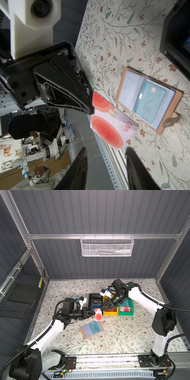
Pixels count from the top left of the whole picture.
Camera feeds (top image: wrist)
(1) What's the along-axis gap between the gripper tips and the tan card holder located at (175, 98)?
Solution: 12.4 cm.
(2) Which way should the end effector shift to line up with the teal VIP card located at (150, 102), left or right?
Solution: Right.
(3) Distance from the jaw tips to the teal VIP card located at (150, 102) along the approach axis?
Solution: 15.2 cm.
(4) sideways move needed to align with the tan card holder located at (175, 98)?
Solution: Right 13.9 cm.
